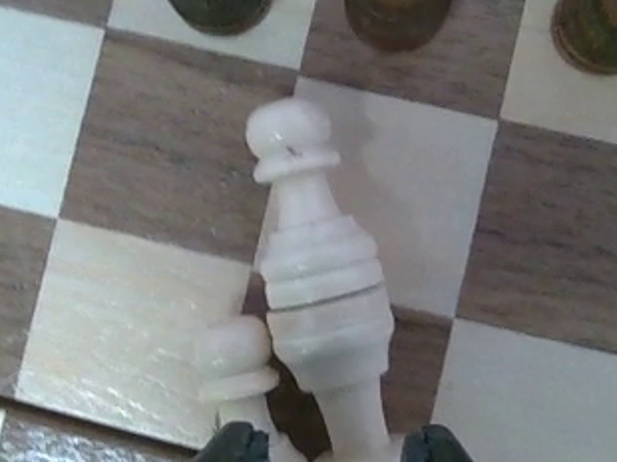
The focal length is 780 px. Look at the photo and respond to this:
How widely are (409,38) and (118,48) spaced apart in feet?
0.145

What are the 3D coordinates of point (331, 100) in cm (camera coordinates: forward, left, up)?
(11.6, -0.3, 2.0)

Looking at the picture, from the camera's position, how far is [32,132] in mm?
120

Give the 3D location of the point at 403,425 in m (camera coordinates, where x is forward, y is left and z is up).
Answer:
(0.115, -0.014, -0.028)

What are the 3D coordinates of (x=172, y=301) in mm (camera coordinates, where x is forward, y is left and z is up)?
(118, 20, -10)

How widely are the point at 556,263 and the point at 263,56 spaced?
0.053 metres

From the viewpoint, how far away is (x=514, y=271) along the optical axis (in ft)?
0.372

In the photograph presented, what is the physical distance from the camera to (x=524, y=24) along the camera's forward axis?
0.372 feet

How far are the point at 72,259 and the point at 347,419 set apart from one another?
4.8 centimetres

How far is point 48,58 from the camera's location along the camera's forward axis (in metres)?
0.120

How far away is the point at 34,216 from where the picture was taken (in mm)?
120

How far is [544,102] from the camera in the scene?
0.113 metres

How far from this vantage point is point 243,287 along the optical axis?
0.117 metres

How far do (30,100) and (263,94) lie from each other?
3.6 centimetres

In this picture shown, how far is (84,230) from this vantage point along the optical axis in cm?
11.9

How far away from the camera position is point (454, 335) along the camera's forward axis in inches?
4.50

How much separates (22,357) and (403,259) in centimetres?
5.9

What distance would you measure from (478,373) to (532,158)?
0.106 ft
